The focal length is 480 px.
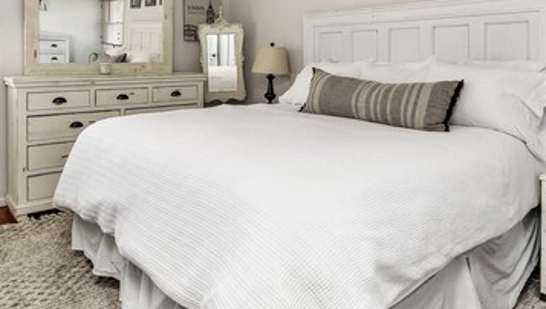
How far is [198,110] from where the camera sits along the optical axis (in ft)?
10.4

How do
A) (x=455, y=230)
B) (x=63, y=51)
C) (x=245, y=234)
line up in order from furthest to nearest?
(x=63, y=51) > (x=455, y=230) > (x=245, y=234)

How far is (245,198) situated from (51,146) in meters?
2.79

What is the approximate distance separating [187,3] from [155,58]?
673mm

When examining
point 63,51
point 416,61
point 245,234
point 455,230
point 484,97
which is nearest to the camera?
point 245,234

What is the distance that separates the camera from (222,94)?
4742 mm

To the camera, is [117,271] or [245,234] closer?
[245,234]

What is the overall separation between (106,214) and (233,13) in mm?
3364

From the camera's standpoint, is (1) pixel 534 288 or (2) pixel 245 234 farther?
(1) pixel 534 288

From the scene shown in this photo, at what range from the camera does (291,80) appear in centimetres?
451

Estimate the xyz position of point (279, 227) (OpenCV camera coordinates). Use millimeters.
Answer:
(19, 200, 1369)

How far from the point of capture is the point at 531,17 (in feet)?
8.56

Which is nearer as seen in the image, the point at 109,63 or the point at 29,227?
the point at 29,227

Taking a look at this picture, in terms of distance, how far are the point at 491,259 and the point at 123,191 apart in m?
1.62

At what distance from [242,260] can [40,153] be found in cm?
289

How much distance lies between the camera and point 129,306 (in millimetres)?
2186

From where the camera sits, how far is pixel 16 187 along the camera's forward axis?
372 centimetres

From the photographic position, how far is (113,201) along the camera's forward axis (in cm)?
215

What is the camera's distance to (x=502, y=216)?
79.1 inches

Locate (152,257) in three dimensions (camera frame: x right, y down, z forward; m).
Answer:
(-0.43, 0.37, 1.80)

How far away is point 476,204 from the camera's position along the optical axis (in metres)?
1.85

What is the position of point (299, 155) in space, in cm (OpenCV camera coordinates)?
(10, 0, 182)

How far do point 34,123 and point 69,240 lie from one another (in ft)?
3.44
